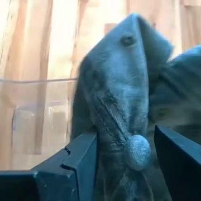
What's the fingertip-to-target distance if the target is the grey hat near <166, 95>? around 4.6 cm
